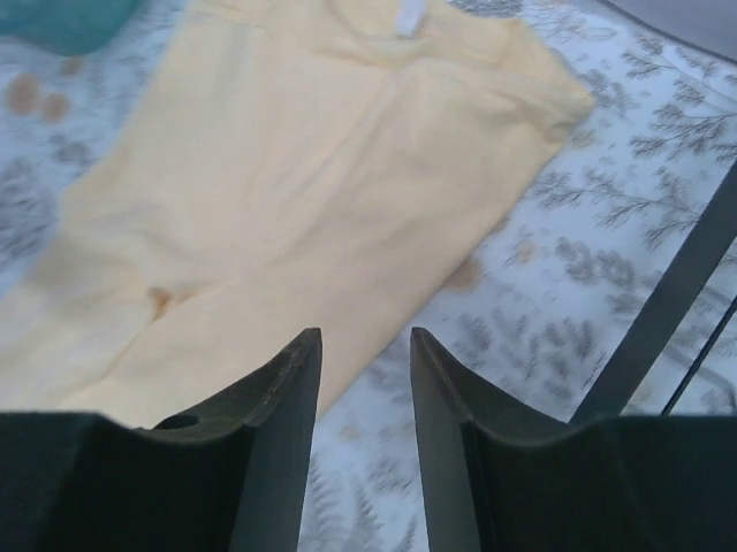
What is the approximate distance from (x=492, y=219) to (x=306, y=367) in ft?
0.644

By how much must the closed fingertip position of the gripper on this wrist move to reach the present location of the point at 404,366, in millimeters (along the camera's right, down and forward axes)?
(24, 34, 134)

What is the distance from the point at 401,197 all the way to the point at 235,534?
0.246m

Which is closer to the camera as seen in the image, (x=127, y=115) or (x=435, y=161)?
(x=435, y=161)

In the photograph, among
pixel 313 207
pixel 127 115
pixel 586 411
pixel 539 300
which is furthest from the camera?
pixel 127 115

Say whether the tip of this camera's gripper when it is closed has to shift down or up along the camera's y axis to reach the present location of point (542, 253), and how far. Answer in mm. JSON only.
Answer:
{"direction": "up", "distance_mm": 36}

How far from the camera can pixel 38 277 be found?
0.362 meters

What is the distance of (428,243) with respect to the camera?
28.6 centimetres

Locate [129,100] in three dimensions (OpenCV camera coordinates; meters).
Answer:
(-0.193, -0.145, 0.360)

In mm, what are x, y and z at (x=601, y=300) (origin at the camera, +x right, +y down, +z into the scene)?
(134, 11, 259)

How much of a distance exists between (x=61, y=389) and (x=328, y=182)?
0.259 m

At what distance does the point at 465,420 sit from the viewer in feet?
0.247

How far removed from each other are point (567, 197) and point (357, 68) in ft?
0.530

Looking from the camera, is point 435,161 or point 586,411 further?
point 435,161

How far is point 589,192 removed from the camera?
26.7cm

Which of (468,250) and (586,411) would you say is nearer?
(586,411)

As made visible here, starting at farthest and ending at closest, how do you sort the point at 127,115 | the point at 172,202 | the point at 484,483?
the point at 127,115
the point at 172,202
the point at 484,483

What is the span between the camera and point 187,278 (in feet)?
1.034

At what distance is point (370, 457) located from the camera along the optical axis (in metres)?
0.283

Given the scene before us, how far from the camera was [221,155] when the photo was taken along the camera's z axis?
321mm

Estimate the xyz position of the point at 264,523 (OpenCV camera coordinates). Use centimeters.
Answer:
(-1.7, 4.0, 7.3)

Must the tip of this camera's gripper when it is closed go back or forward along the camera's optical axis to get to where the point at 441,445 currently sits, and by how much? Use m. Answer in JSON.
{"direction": "back", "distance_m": 0.062}

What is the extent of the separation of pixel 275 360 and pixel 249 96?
26.5 cm

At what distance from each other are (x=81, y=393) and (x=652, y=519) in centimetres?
39.3

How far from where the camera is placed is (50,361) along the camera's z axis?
0.349 metres

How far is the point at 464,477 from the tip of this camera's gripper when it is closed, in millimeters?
85

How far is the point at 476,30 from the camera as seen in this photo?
0.294 metres
